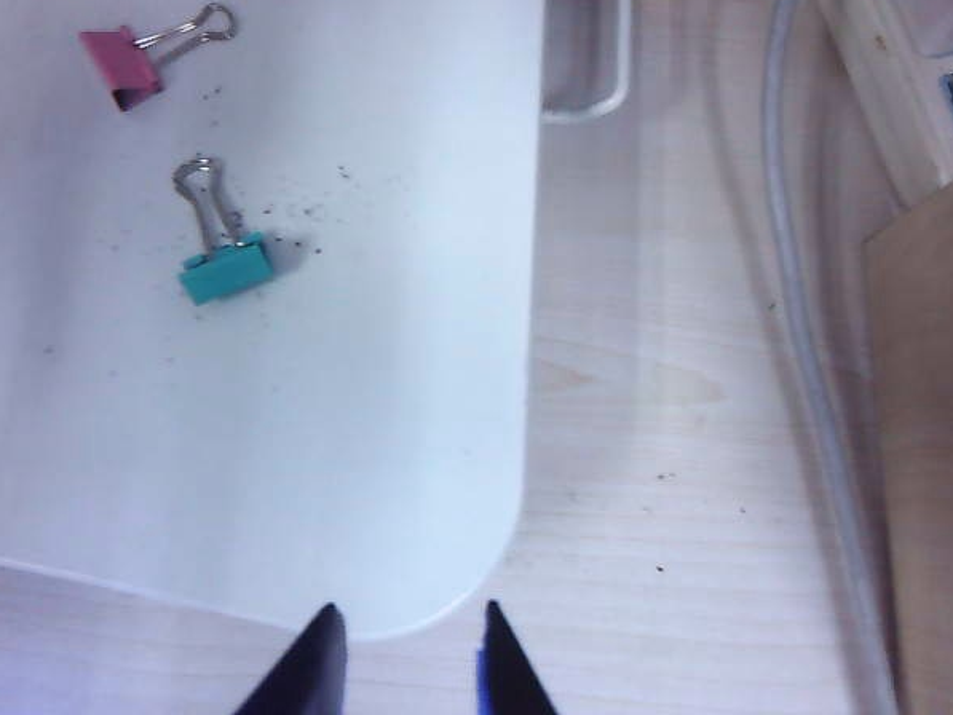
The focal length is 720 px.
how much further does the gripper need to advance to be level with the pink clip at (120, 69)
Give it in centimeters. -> Looks like 18.4 cm.
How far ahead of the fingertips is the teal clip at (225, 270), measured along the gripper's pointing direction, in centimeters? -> 13.4 cm.
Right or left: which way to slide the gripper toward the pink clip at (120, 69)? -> It's left for the pink clip at (120, 69).
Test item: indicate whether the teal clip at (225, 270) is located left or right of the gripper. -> That's left.
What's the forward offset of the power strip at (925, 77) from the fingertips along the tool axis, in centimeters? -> About 23.6 cm.
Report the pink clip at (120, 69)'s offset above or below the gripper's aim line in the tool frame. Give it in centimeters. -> You'd move 2.9 cm up.
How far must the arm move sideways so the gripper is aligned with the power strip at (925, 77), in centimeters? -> About 17.6 cm right, I think.
